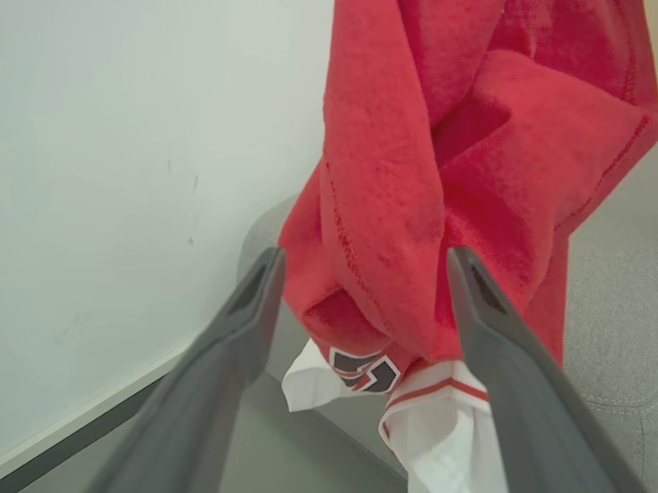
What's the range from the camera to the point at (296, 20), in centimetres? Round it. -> 67 centimetres
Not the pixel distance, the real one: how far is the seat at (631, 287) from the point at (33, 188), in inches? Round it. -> 27 inches
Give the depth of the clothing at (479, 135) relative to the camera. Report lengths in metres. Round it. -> 0.15 metres
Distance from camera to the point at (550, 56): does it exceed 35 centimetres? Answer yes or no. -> no
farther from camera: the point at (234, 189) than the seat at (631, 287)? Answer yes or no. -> yes
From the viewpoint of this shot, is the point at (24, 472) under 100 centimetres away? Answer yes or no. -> yes
